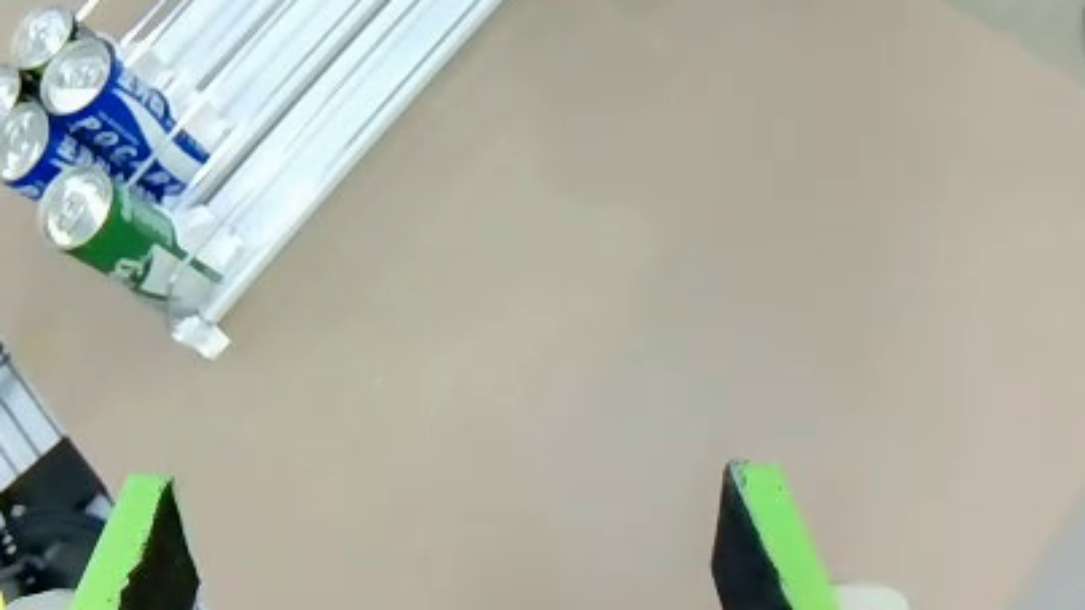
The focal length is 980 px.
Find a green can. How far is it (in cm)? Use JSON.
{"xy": [92, 219], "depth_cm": 51.8}
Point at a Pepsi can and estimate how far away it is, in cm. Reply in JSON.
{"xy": [111, 111], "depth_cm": 57.3}
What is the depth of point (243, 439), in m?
0.597
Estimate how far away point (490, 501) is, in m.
0.541
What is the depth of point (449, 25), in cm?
66.8
